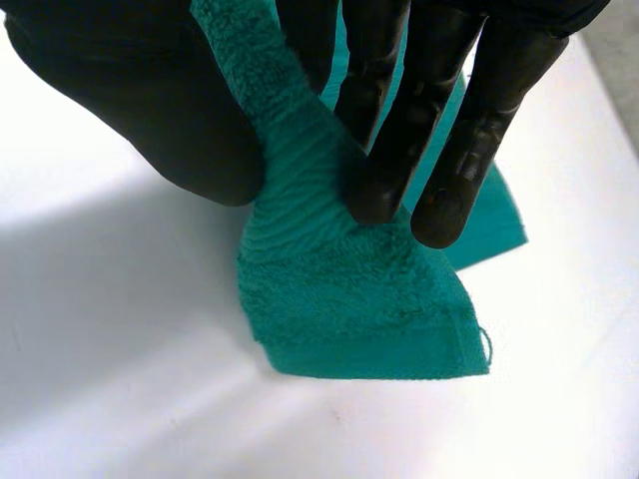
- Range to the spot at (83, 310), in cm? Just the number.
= 18.1
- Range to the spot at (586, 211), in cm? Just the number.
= 46.3
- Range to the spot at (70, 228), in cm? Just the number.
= 18.6
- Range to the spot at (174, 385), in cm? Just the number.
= 19.2
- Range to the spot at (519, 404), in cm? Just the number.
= 31.8
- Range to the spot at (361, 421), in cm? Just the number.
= 23.9
